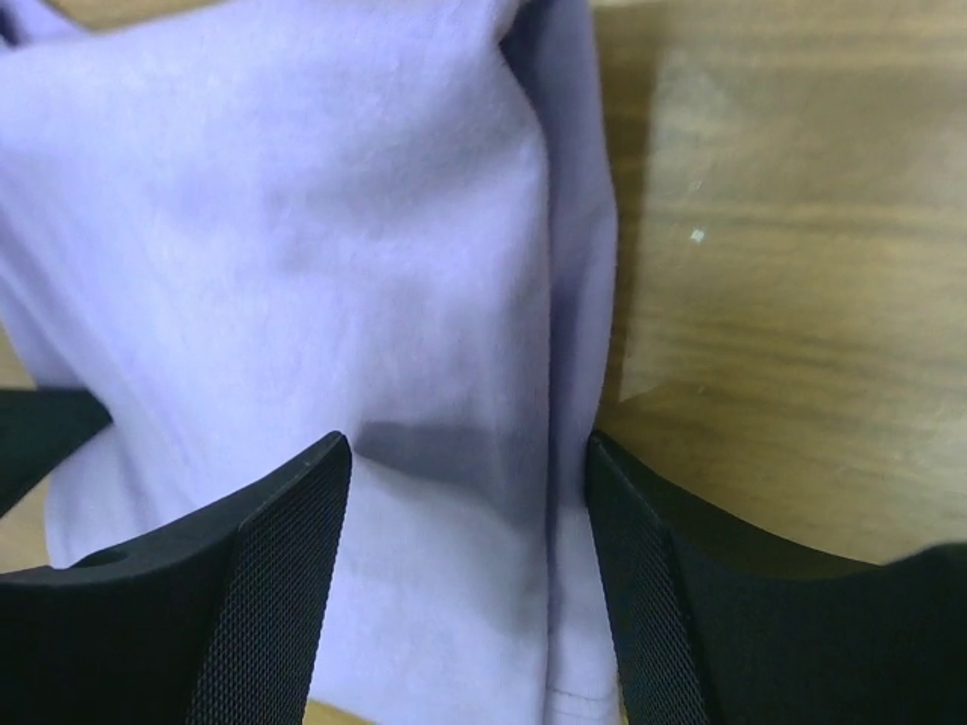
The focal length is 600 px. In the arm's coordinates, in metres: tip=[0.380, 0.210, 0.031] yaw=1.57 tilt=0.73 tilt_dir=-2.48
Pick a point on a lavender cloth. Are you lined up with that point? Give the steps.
Lavender cloth: pixel (293, 219)
Where the gripper would land if it went straight down: (463, 444)
Gap right in the image ~ -0.045 m
Gap up in the image ~ 0.054 m
Image right, in the arm's axes = (cos(yaw), sin(yaw)) = (cos(1.57), sin(1.57)) = (0.001, 1.000)
Image up, in the arm's axes = (-sin(yaw), cos(yaw)) = (-1.000, 0.001)
Move = gap right * image right + gap up * image up = -0.045 * (0.001, 1.000) + 0.054 * (-1.000, 0.001) = (-0.054, -0.045) m
New position = tip + move = (0.380, 0.210) + (-0.054, -0.045) = (0.326, 0.165) m
Distance to move = sqrt((-0.054)**2 + (-0.045)**2) = 0.070 m
Lined up (within 0.02 m)? 0.070 >= 0.02, so no
